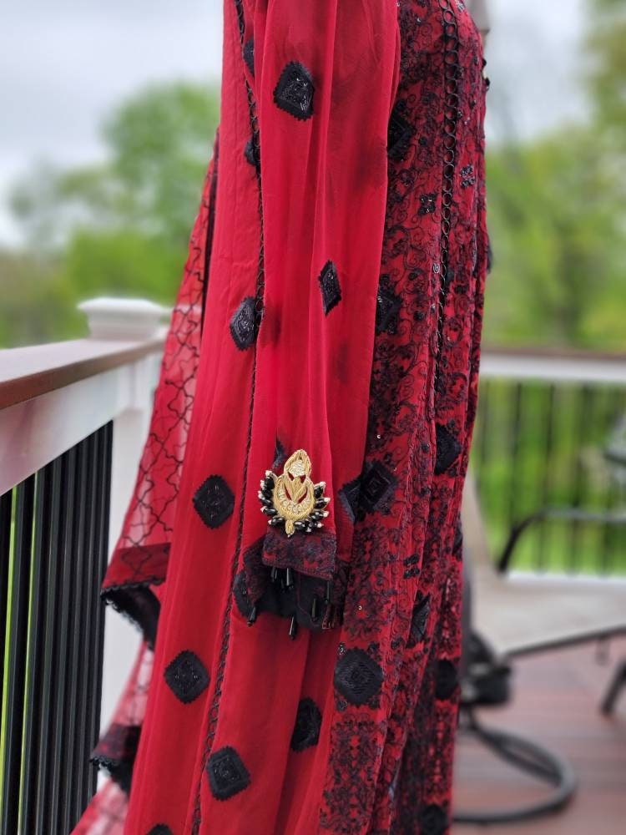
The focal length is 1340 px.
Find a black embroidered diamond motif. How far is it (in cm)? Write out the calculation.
Location: (357, 676)
Endpoints: (352, 650), (363, 704)
Apparent span = √((363 − 352)² + (704 − 650)²) = 55 px
Real span ≈ 5.2 cm
Depth = focal length × real span / apparent span = 1340 × 5.2 / 55 = 126.7 cm
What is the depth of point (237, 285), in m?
1.328
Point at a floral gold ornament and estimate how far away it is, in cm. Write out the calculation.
Location: (294, 496)
Endpoints: (287, 458), (302, 532)
Apparent span = √((302 − 287)² + (532 − 458)²) = 76 px
Real span ≈ 6.9 cm
Depth = focal length × real span / apparent span = 1340 × 6.9 / 76 = 121.7 cm
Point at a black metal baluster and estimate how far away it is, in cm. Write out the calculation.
Location: (63, 645)
Endpoints: (56, 828), (69, 451)
Apparent span = √((69 − 56)² + (828 − 451)²) = 377 px
Real span ≈ 40.3 cm
Depth = focal length × real span / apparent span = 1340 × 40.3 / 377 = 143.2 cm
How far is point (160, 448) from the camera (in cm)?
144.6
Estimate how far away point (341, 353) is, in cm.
128.7
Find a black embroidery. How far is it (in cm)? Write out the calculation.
Location: (306, 726)
Endpoints: (301, 750), (311, 699)
Apparent span = √((311 − 301)² + (750 − 699)²) = 52 px
Real span ≈ 5.1 cm
Depth = focal length × real span / apparent span = 1340 × 5.1 / 52 = 131.4 cm
